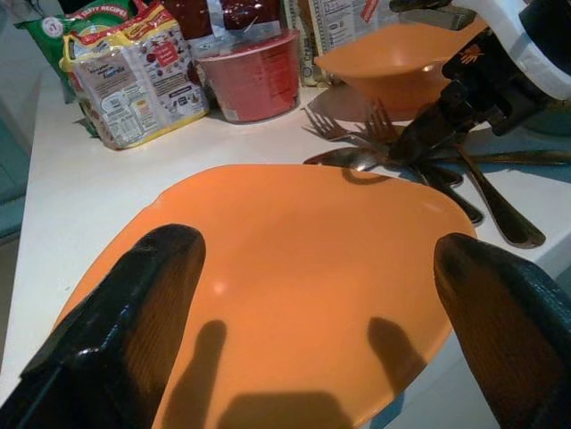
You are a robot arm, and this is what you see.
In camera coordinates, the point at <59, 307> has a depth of 9.3 inches.
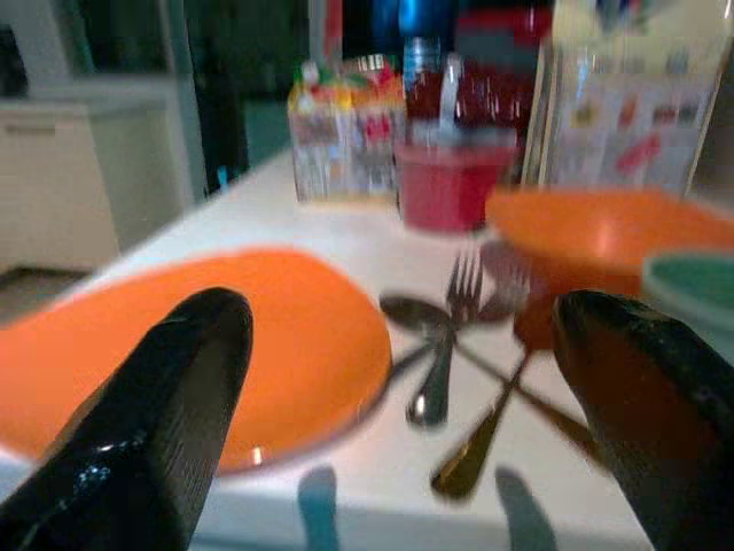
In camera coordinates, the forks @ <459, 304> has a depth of 13.4 inches.
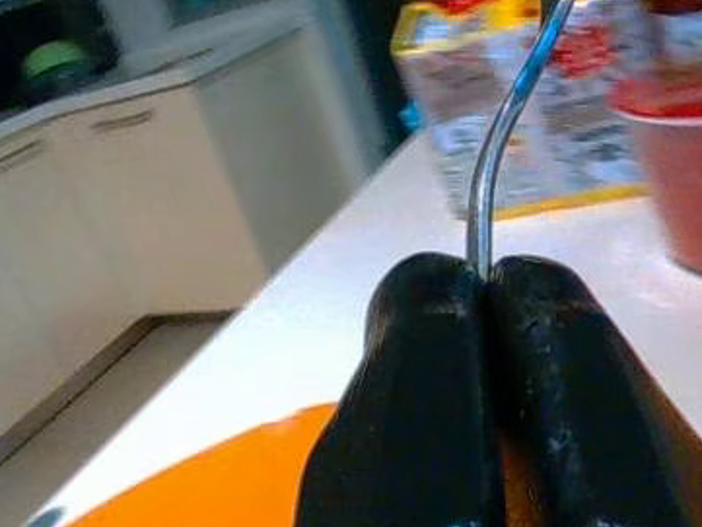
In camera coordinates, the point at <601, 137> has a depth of 17.2 inches.
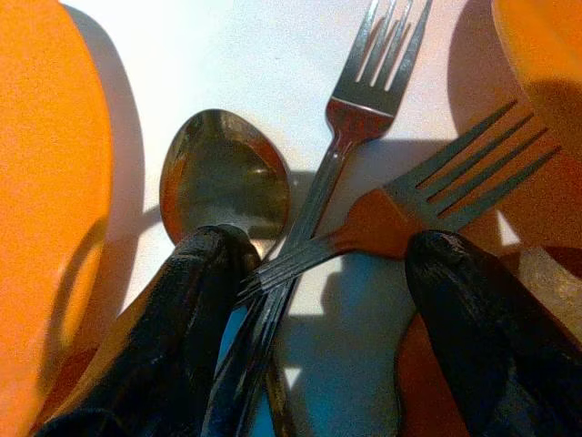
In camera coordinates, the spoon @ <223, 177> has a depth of 4.5 inches.
